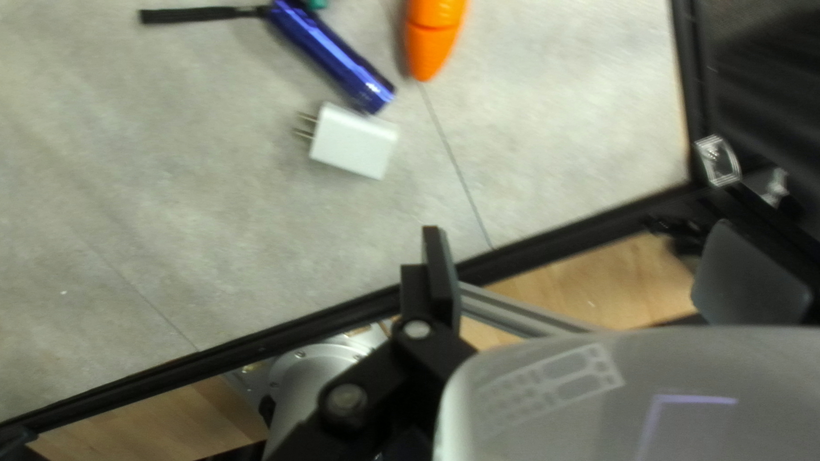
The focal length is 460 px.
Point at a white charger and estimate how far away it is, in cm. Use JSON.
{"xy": [352, 141], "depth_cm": 31.0}
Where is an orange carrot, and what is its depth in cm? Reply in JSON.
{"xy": [434, 39], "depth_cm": 27.0}
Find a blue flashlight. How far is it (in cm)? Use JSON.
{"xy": [324, 47], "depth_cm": 28.1}
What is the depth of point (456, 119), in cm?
32.8
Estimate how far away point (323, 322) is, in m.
0.420
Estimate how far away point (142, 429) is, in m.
0.514
